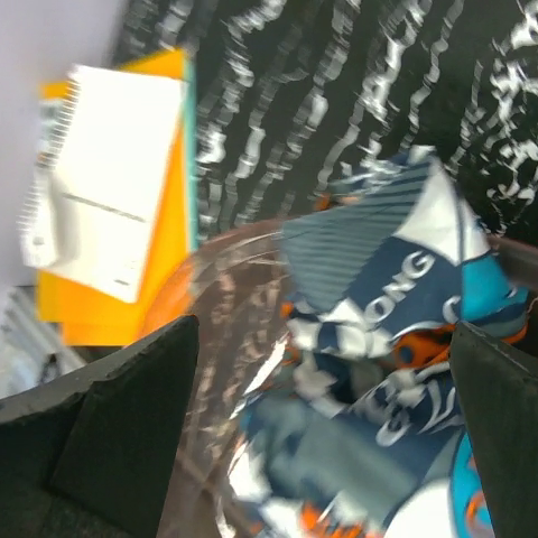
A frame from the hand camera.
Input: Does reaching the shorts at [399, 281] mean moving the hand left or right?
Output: Going by the photo, right.
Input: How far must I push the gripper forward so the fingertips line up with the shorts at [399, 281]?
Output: Roughly 6.2 cm.
